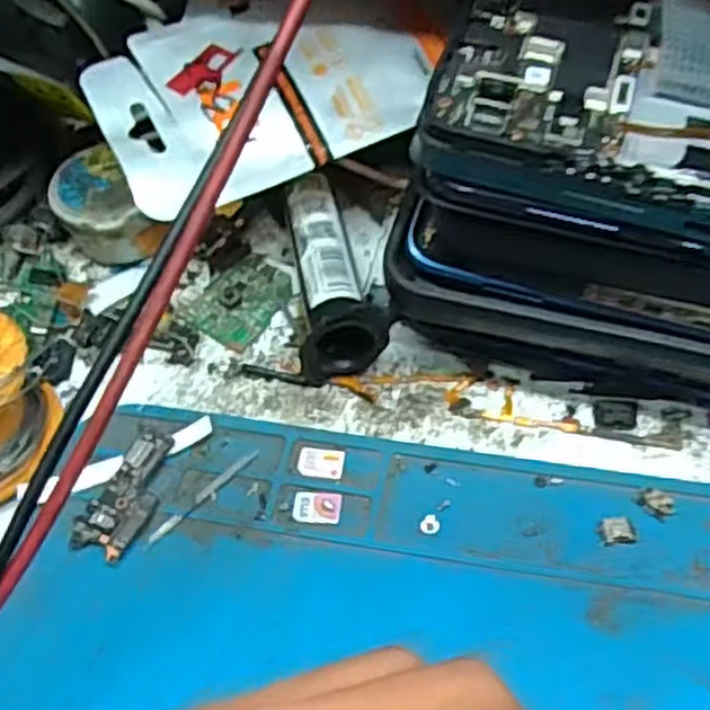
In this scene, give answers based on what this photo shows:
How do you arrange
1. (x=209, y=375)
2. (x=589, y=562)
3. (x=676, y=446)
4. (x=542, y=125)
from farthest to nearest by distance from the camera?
1. (x=209, y=375)
2. (x=676, y=446)
3. (x=589, y=562)
4. (x=542, y=125)

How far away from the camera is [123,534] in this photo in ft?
0.702

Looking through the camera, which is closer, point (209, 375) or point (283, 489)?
point (283, 489)

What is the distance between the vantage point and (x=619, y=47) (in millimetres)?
198

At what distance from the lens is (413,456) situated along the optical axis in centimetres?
22.6

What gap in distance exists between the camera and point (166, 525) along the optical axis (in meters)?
0.217

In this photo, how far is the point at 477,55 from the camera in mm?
196

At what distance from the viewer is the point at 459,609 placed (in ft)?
0.641

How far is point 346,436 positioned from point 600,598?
0.081 meters

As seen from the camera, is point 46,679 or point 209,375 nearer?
point 46,679

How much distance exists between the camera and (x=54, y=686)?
7.45 inches

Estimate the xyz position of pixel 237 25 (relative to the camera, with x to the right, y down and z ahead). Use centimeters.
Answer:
(-3.9, -10.7, 27.8)

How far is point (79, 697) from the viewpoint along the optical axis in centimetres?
18.7

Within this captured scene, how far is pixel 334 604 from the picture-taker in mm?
196

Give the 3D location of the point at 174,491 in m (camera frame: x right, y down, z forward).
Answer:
(-0.049, 0.038, 0.223)

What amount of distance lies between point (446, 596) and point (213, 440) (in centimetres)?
8.0

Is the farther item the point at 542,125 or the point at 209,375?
the point at 209,375

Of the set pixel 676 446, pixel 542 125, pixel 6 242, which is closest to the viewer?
pixel 542 125

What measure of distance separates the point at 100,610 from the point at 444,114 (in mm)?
144

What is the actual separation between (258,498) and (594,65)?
0.444 feet

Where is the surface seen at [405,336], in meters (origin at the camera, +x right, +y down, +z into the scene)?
(0.016, -0.006, 0.256)

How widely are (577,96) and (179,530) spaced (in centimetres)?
14.5
